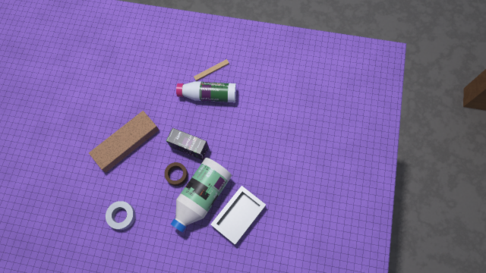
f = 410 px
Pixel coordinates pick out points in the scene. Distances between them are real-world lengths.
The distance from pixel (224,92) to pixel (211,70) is 88 millimeters.
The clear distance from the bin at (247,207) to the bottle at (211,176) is 19 millimeters.
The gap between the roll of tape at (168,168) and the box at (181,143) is 27 millimeters.
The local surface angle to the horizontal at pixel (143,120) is 0°.
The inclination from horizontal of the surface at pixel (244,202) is 1°.
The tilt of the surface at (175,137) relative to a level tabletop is 0°.
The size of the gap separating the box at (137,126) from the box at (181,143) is 40 millimeters.
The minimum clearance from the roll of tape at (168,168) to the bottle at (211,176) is 18 millimeters.
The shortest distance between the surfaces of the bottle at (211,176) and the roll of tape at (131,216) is 84 millimeters.
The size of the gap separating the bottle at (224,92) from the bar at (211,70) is 16 millimeters.
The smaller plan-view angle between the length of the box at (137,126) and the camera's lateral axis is 41°.
